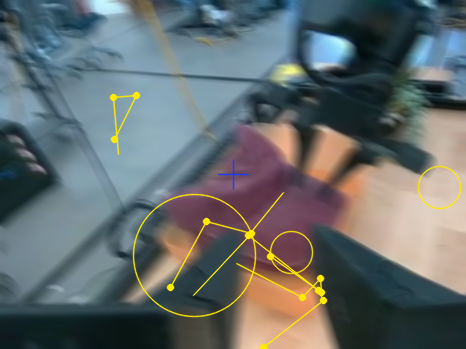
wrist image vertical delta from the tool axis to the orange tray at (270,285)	Down 13.5 centimetres.
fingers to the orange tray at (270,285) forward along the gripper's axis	13.9 centimetres.
